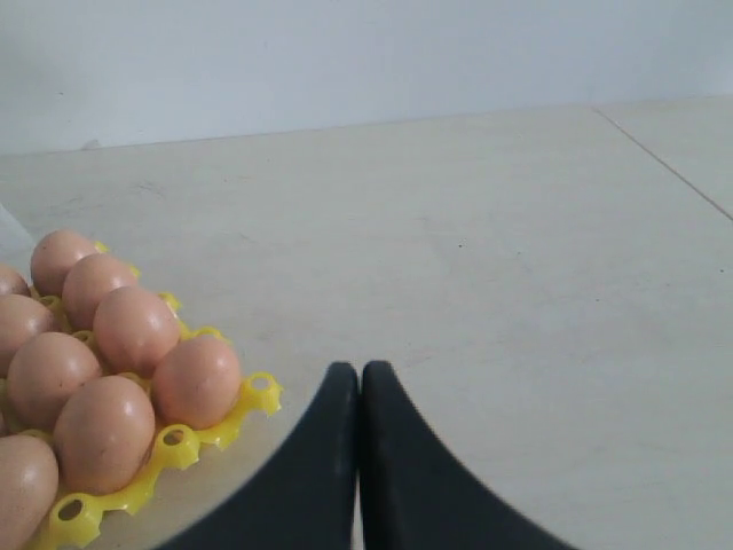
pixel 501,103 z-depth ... 67 centimetres.
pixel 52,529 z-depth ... 21 centimetres.
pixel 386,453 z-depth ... 8 centimetres.
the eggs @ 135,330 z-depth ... 27 centimetres.
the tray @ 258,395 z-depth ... 27 centimetres.
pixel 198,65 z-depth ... 60 centimetres.
